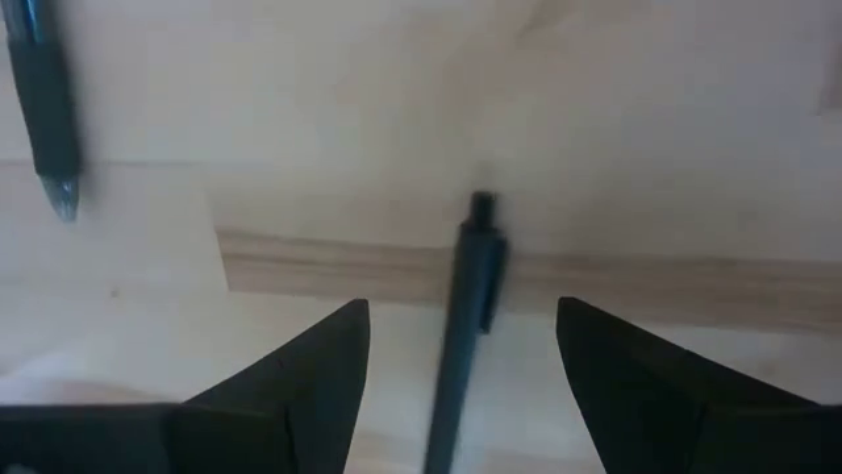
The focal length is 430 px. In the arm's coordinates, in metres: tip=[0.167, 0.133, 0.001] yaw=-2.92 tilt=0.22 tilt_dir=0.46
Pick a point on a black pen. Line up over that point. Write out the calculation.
Black pen: at (36, 52)
Spot straight below the gripper: (468, 290)
Error right in the picture ≈ -0.126 m
Error up in the picture ≈ 0.060 m
Picture right, in the arm's axes = (cos(yaw), sin(yaw)) = (cos(-2.92), sin(-2.92)) = (-0.976, -0.220)
Picture up, in the arm's axes = (-sin(yaw), cos(yaw)) = (0.220, -0.976)
Move = error right * picture right + error up * picture up = -0.126 * (-0.976, -0.220) + 0.060 * (0.220, -0.976) = (0.136, -0.031) m
New position = tip + move = (0.167, 0.133) + (0.136, -0.031) = (0.303, 0.102) m
Distance to move = sqrt(0.136^2 + (-0.031)^2) = 0.139 m
Lined up to begin with (within 0.02 m)? 0.139 >= 0.02, so no
